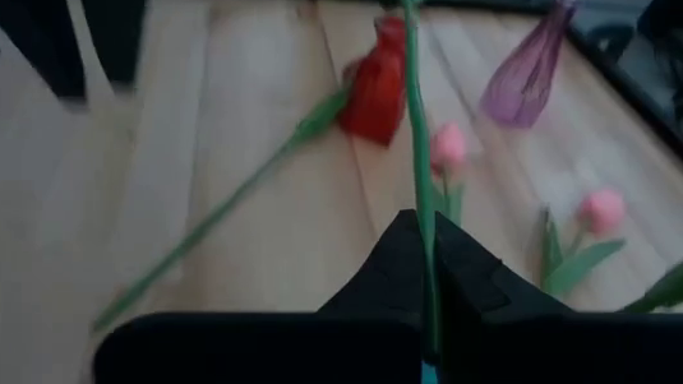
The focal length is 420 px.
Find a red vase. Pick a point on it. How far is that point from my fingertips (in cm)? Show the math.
Where the fingertips would meet: at (423, 227), depth ≈ 10.9 cm
Red vase: at (372, 115), depth ≈ 37.8 cm
Forward = object depth - fingertip depth = 37.8 - 10.9 = 26.9 cm
Right of the fingertips ≈ -2.1 cm
Down from the fingertips ≈ -5.6 cm
Straight-line distance = sqrt(forward^2 + right^2 + down^2) = sqrt(26.9^2 + (-2.1)^2 + (-5.6)^2) = 27.6 cm
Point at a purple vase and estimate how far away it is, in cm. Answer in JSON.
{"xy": [516, 92], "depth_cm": 44.1}
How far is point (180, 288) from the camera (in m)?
0.264
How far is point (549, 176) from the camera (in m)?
0.414
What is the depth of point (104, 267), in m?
0.264
